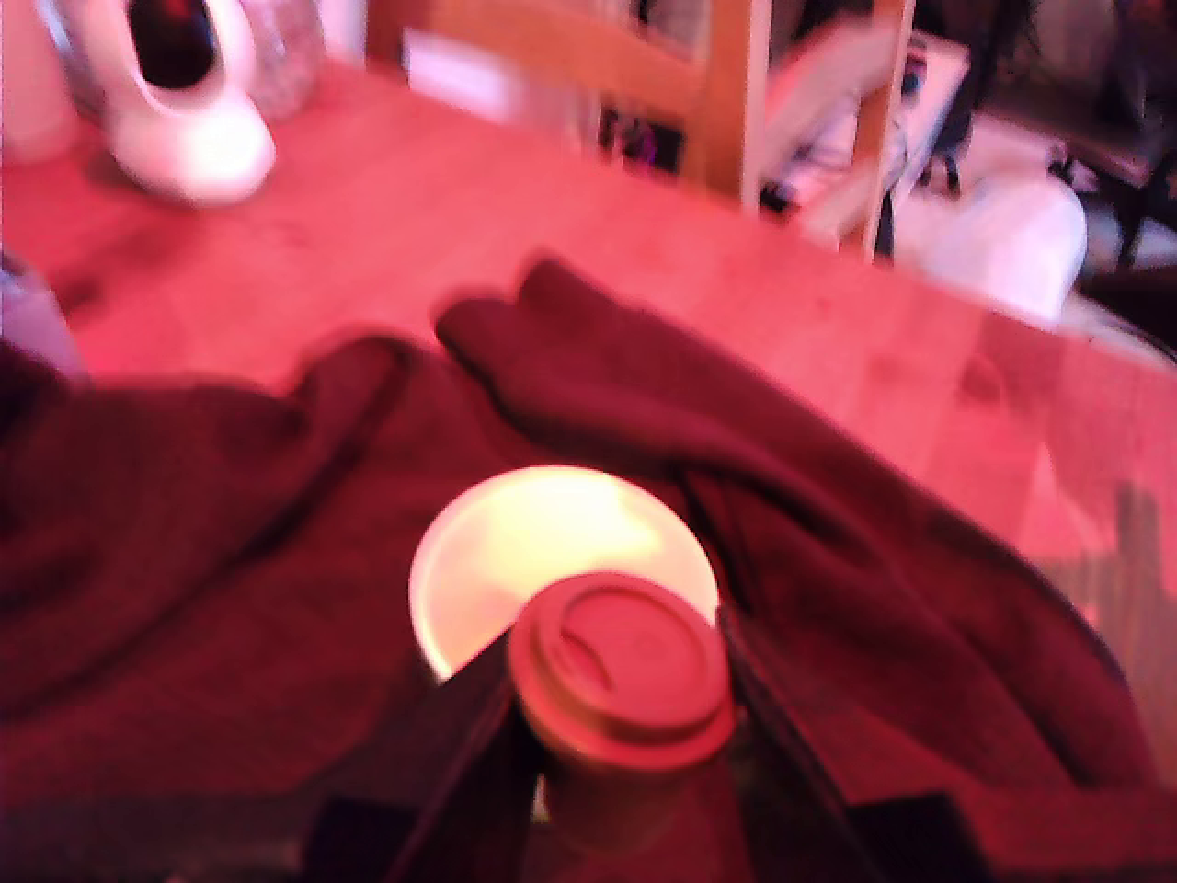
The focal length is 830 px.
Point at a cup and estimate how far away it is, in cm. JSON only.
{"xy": [618, 670], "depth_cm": 9.7}
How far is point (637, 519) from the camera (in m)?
0.250
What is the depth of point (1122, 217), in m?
2.213
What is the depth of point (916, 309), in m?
0.484
